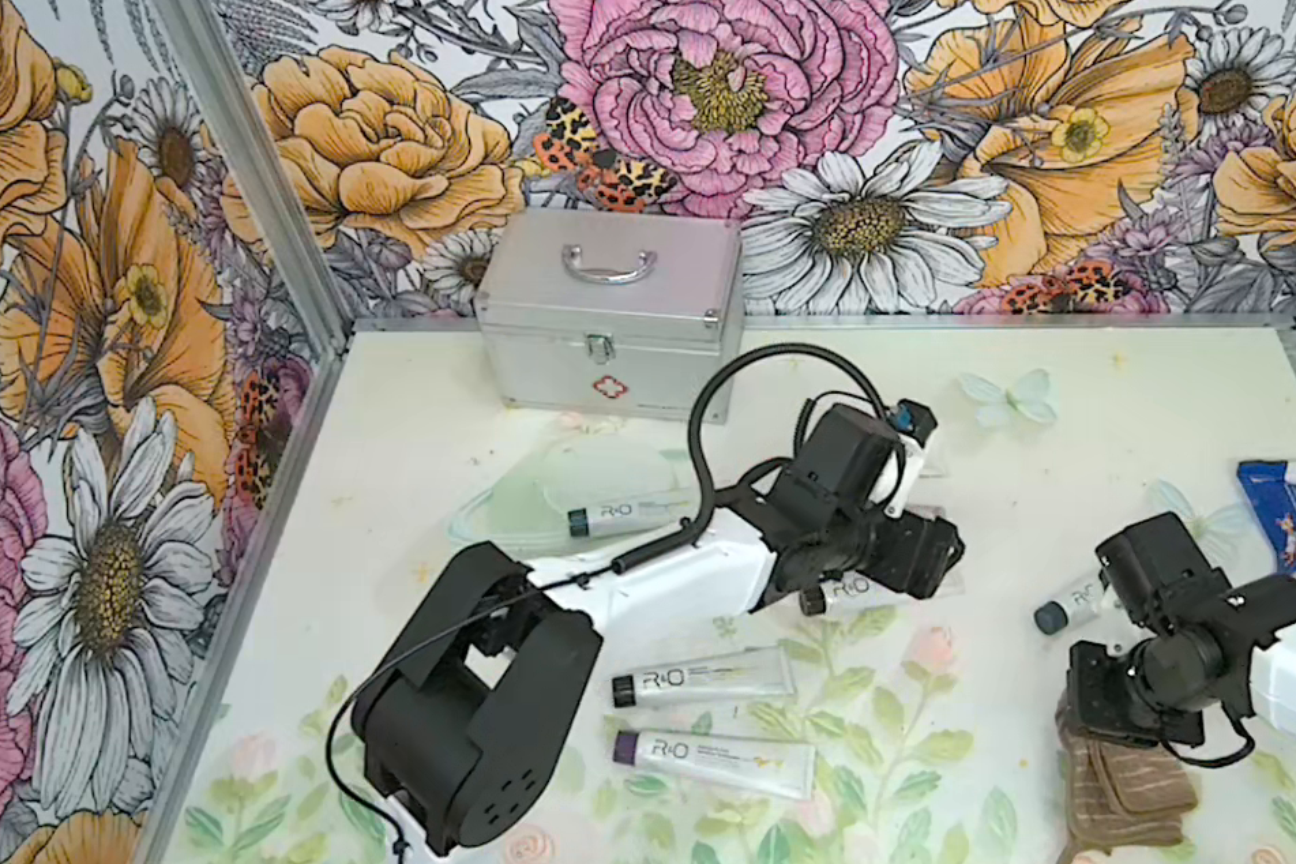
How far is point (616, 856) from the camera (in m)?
0.849
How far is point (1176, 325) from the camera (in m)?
1.275
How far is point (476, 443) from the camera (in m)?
1.127
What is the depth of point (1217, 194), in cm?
114.2
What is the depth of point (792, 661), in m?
0.954
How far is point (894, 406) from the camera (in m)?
0.833
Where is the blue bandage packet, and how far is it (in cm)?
(1291, 519), 102.1 cm
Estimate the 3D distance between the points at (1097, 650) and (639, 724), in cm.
40.2
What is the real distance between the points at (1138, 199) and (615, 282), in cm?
57.9
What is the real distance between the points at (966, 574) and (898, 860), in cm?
28.4
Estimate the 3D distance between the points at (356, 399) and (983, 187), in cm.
73.6
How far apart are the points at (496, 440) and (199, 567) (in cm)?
30.9
